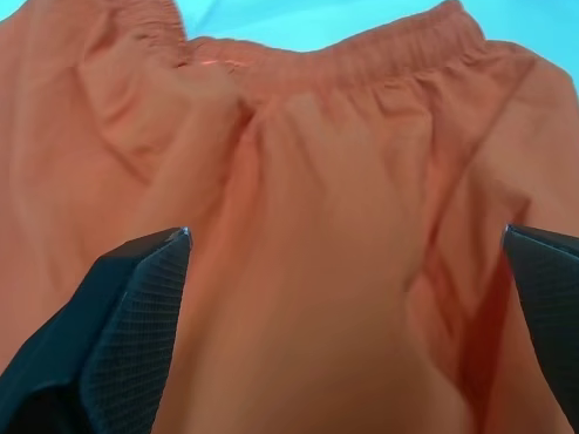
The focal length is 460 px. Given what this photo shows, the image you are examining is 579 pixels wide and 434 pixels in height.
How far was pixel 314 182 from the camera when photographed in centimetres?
17.7

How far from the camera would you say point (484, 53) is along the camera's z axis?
208 millimetres

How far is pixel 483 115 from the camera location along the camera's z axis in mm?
201

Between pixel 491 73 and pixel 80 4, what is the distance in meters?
0.214

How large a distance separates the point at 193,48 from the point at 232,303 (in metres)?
0.185

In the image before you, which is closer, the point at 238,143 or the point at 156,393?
the point at 156,393

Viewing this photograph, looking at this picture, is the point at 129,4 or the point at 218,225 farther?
the point at 129,4

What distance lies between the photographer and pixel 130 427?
71 mm

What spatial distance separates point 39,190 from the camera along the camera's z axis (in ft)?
0.646

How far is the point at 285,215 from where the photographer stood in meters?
0.170

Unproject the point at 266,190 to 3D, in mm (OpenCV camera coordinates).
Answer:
(-9, -10, 181)

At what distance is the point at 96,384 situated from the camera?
0.062m

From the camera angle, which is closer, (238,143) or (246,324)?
(246,324)

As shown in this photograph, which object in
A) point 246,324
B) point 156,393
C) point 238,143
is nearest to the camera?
point 156,393

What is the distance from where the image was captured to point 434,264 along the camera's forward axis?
6.44 inches

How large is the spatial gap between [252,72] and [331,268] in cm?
14.0

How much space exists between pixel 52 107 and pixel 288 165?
0.398 ft

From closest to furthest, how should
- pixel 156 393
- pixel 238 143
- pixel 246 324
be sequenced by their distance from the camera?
pixel 156 393
pixel 246 324
pixel 238 143

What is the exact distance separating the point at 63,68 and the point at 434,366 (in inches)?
8.54

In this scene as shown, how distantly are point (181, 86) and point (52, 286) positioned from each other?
10.3cm

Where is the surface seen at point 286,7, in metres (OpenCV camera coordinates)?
(-0.002, -0.155, 0.338)

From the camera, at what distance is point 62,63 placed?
23.4cm

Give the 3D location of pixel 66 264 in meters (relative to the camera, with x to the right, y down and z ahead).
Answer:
(-0.083, 0.018, 0.177)
